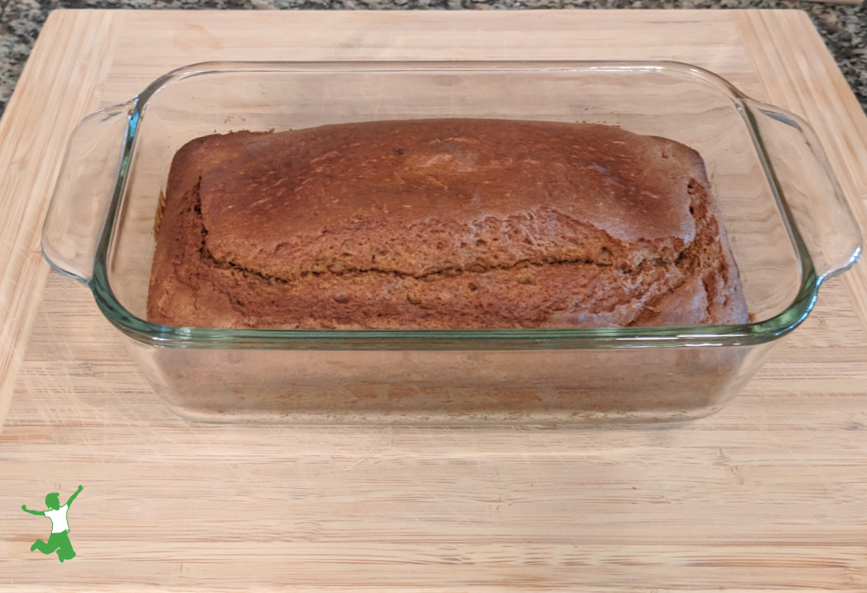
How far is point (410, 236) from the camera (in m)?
0.434
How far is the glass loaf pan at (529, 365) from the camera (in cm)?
44.1
